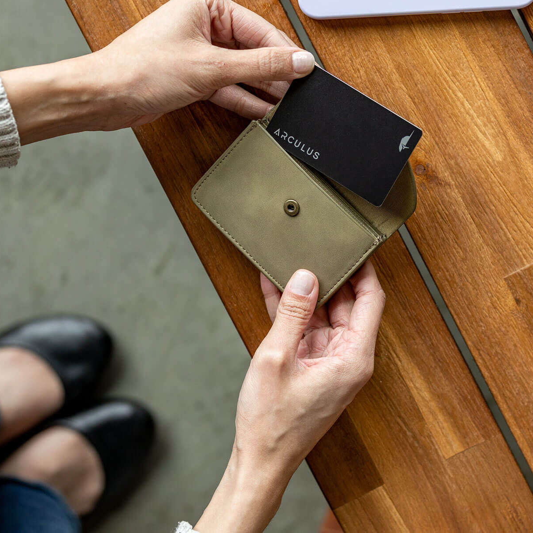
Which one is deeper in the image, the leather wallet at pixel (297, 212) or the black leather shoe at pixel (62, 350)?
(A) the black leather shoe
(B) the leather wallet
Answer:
(A)
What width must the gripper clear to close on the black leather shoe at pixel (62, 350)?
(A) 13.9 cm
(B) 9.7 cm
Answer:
(B)
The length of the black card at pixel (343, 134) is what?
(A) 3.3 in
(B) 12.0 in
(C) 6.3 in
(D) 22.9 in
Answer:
(A)
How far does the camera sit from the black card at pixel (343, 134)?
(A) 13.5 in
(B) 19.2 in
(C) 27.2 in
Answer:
(B)
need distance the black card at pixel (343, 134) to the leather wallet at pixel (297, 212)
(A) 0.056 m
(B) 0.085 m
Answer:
(A)
